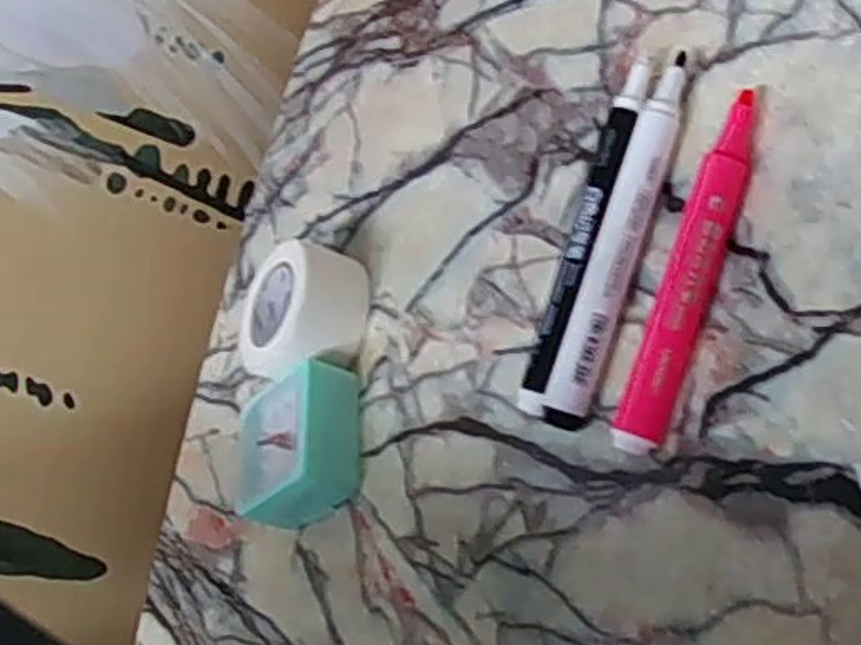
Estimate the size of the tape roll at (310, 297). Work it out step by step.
Physical size ~ 6.0 cm
Edges: (288, 370), (323, 248)
Size in the image = sqrt((323 - 288)**2 + (370 - 248)**2) = 127 px
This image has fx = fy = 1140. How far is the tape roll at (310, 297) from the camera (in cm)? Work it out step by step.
Depth = focal length * physical size / size in the image = 1140 * 6.0 / 127 = 53.9 cm
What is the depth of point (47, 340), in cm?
68.1
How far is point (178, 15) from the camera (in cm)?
71.7
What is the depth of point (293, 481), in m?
0.48
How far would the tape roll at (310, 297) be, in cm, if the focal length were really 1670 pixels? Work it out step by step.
Depth = focal length * physical size / size in the image = 1670 * 6.0 / 127 = 78.9 cm
